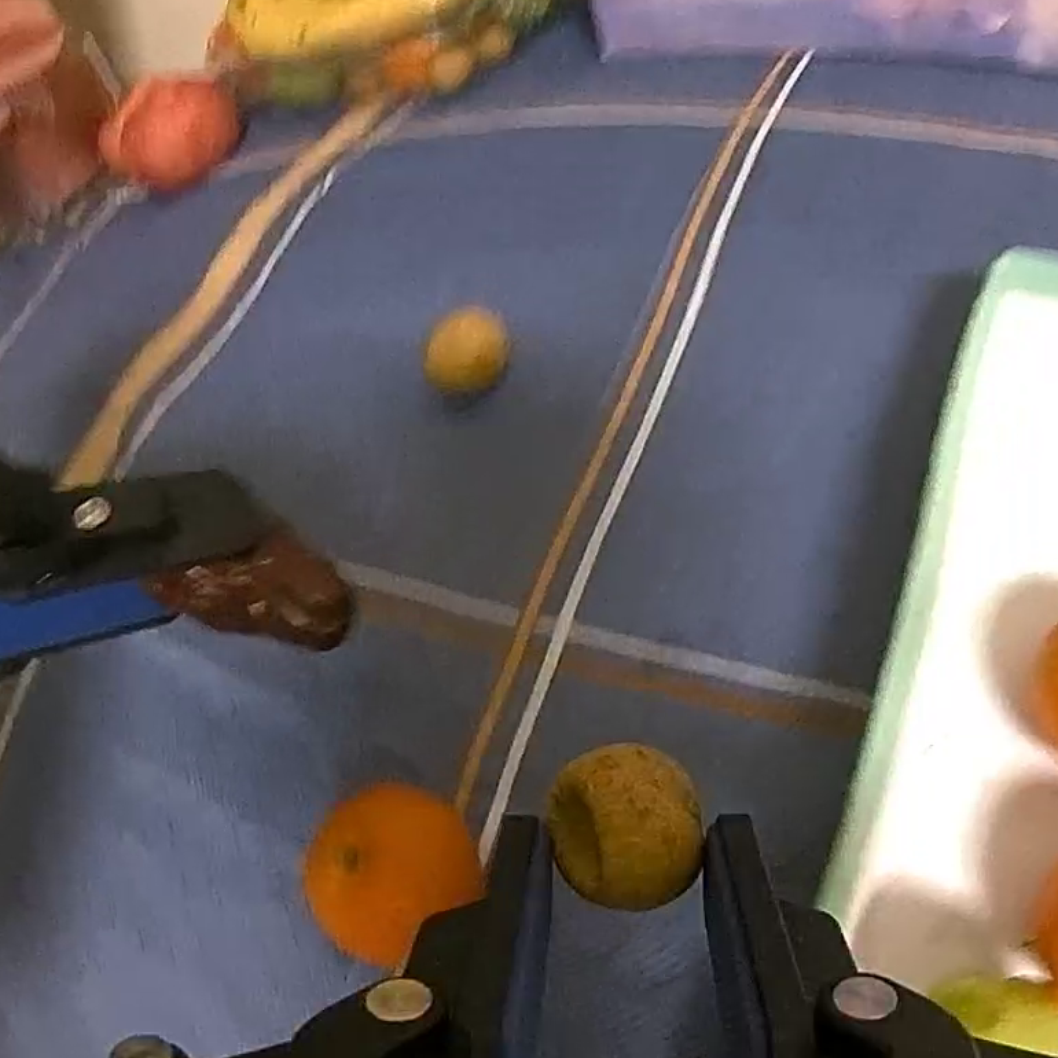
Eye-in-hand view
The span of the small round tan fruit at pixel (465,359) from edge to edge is 2.9 centimeters.
